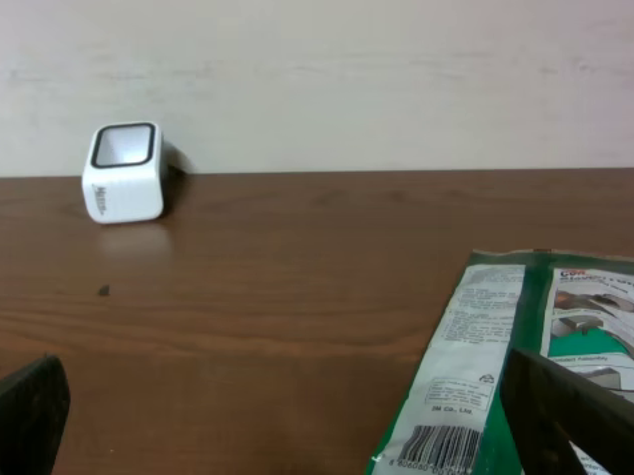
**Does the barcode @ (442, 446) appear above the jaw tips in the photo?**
Nope

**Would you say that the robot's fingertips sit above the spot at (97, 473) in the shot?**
Yep

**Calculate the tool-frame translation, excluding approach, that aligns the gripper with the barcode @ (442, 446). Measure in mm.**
85mm right, 120mm down

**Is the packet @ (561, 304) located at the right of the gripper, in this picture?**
Yep

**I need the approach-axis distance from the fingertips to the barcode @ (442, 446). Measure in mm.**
84mm

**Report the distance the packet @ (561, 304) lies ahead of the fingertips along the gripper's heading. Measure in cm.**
17.5cm

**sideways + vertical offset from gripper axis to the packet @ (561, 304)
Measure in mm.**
192mm right, 94mm down

